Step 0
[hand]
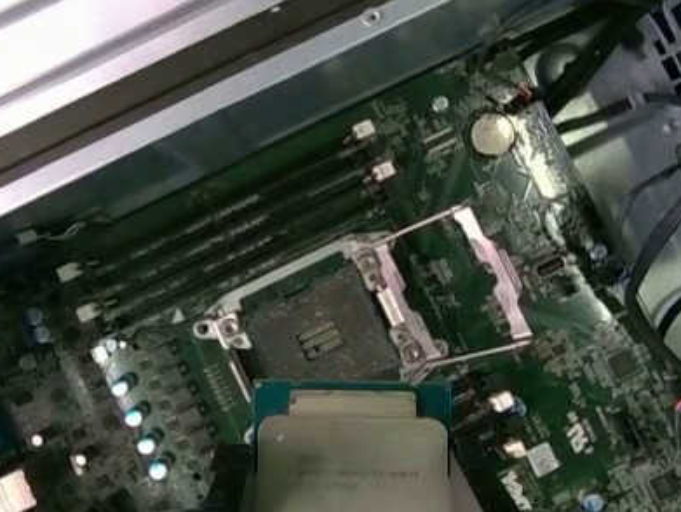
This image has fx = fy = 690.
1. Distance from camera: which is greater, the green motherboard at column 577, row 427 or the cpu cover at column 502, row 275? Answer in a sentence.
The green motherboard is farther.
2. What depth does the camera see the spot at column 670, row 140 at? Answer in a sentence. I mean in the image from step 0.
I'd estimate 0.343 m.
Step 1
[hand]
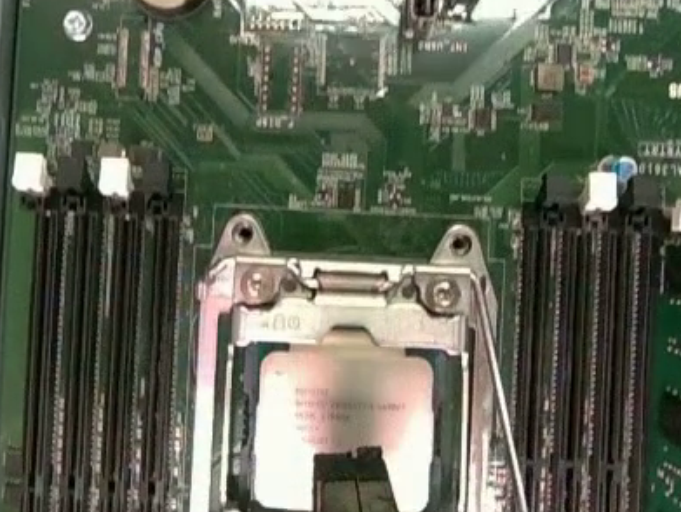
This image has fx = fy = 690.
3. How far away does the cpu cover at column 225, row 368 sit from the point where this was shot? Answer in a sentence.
It's 0.176 m away.
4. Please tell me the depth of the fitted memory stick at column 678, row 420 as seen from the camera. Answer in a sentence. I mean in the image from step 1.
It's roughly 0.165 m from the lens.
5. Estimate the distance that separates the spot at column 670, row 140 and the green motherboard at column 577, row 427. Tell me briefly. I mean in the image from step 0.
About 0.147 m, straight-line.
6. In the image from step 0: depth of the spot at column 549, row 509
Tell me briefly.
0.331 m from the camera.
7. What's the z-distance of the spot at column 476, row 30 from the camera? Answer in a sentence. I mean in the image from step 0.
The depth is 0.287 m.
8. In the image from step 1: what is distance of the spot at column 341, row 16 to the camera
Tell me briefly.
About 0.176 m.
